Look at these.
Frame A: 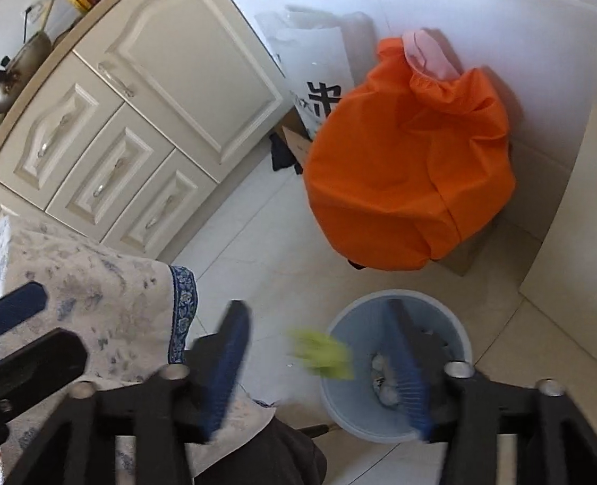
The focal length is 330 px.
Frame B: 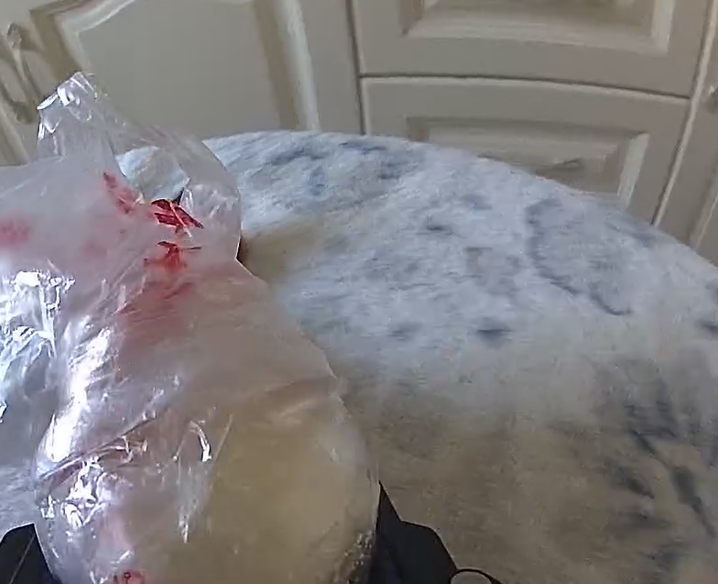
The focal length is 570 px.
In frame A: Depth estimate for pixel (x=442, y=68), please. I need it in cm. 40.2cm
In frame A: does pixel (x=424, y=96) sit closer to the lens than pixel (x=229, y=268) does yes
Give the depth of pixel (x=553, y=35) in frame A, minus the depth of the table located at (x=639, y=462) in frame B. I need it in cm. 11.4cm
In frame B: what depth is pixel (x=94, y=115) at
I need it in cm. 12.0cm
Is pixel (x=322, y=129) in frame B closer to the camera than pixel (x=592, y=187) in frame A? no
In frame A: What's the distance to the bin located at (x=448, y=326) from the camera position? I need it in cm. 46.2cm
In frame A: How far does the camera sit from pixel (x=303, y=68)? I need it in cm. 58.3cm
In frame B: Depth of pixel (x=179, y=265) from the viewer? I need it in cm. 10.1cm
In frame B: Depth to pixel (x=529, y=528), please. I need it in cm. 11.8cm
